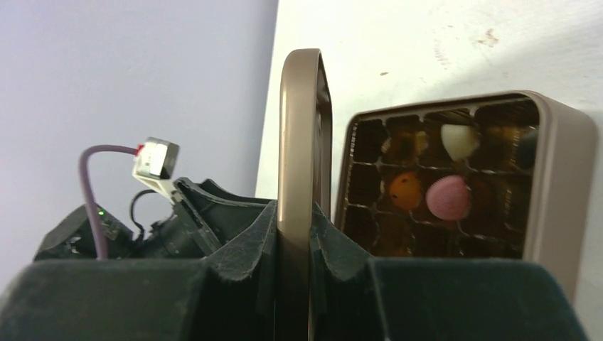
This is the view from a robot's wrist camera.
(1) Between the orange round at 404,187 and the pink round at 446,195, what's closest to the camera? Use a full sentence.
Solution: Between the pink round at 446,195 and the orange round at 404,187, the nearer to the camera turns out to be the pink round.
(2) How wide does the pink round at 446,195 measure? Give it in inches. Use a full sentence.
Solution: The pink round at 446,195 is roughly 1.2in across.
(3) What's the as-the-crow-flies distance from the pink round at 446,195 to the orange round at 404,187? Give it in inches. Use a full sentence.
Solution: The estimated distance from the orange round at 404,187 to the pink round at 446,195 is 1.7in.
